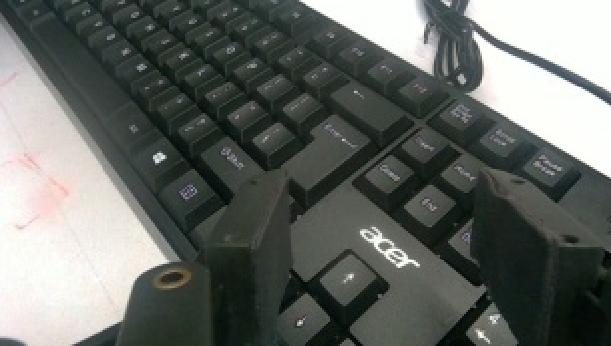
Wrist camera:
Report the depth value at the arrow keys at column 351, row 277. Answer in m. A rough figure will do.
0.13 m.
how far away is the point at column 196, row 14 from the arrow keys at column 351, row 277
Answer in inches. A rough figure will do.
7 in.
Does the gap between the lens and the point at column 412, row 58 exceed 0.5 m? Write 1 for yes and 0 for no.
0
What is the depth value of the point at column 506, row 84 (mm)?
207 mm.
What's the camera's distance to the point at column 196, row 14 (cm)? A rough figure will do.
24 cm.
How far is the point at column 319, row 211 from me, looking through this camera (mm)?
154 mm.
